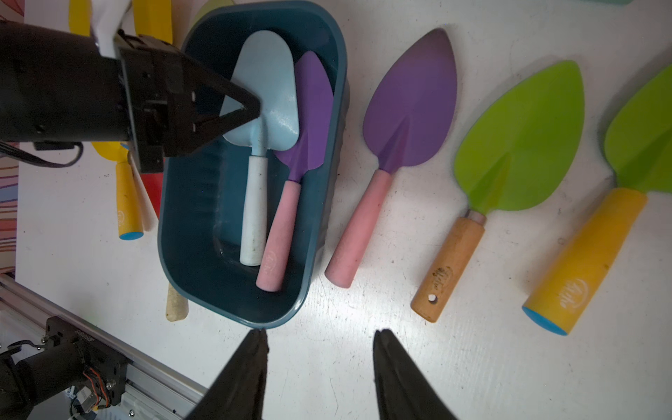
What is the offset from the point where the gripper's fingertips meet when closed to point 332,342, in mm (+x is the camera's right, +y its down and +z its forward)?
(7, 80, 152)

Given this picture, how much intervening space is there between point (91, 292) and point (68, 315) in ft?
0.255

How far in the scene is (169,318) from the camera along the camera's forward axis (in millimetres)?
263

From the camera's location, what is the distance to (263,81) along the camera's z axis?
0.737ft

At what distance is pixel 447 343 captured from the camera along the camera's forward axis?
8.32 inches

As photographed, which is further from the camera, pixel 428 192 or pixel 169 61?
pixel 428 192

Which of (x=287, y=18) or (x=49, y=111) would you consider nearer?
(x=49, y=111)

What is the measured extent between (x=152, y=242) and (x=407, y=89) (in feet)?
1.213

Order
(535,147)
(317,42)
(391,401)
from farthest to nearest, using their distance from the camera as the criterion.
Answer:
(317,42) → (535,147) → (391,401)

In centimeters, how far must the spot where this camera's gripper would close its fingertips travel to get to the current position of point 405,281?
14.8

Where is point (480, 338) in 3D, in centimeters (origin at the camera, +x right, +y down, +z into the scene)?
(13.4, 10.4, 20.3)

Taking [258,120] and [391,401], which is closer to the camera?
[391,401]

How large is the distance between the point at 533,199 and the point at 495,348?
0.395ft

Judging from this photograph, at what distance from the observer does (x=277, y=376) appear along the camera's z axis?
27.0 centimetres

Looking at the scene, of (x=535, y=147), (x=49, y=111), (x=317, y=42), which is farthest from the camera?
(x=317, y=42)

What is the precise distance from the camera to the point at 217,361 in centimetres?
29.9

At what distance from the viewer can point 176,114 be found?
0.169m

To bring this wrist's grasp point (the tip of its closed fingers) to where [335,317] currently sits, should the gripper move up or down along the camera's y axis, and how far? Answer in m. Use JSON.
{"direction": "down", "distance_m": 0.055}

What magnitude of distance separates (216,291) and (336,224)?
0.135m

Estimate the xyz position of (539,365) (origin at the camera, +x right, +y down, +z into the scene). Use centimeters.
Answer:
(17.4, 11.8, 19.0)

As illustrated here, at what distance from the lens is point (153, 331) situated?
0.336m

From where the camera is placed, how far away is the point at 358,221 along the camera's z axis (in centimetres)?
21.2

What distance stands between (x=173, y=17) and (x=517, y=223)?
1.470 feet

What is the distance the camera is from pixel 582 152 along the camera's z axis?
0.582 feet

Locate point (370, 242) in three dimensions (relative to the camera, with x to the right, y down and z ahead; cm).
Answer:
(4.4, 3.0, 23.2)

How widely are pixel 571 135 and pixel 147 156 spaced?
30.4 centimetres

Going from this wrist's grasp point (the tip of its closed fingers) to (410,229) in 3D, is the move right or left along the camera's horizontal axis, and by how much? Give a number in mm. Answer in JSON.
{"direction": "right", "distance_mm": 79}
